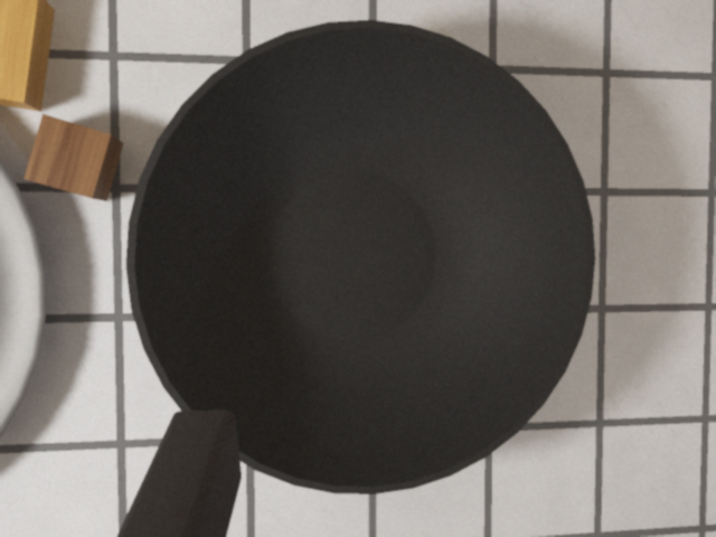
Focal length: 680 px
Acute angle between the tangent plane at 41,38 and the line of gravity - 0 degrees
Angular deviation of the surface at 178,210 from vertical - 33 degrees
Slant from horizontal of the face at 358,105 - 44 degrees
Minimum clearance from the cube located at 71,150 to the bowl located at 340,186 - 1.1 inches
